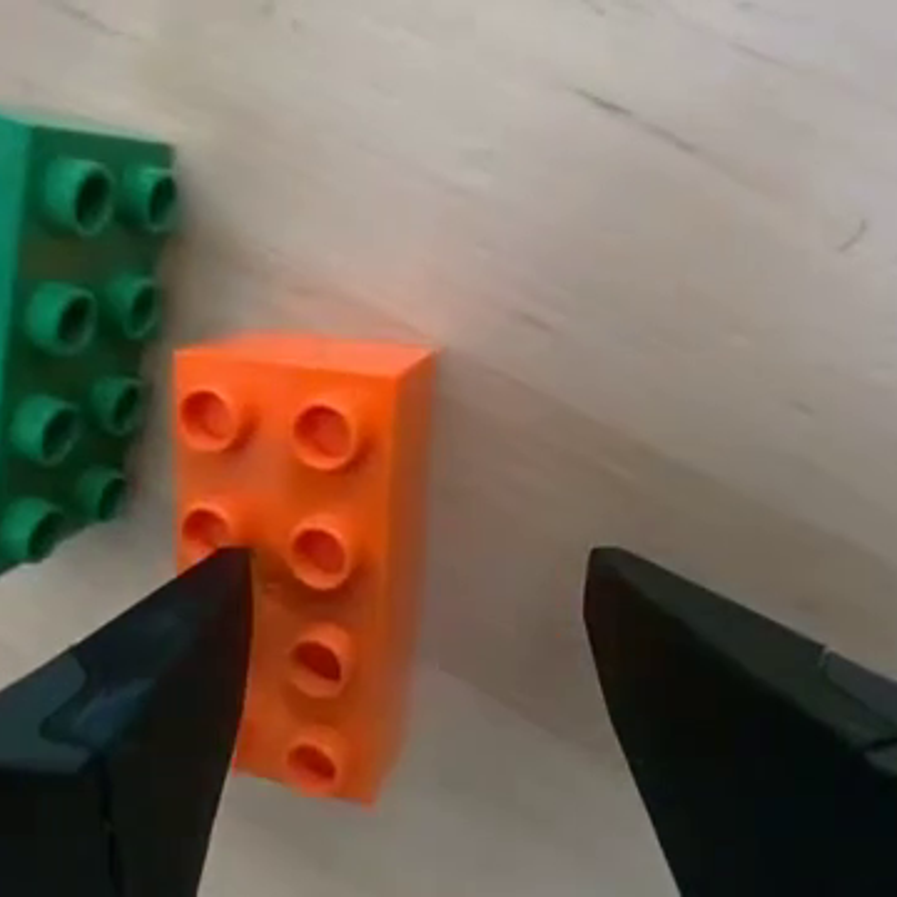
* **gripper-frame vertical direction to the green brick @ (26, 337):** up
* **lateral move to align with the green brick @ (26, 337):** left 5.3 centimetres
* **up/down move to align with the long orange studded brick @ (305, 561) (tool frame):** up 0.6 centimetres
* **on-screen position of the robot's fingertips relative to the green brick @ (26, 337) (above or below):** below
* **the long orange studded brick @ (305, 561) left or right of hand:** left
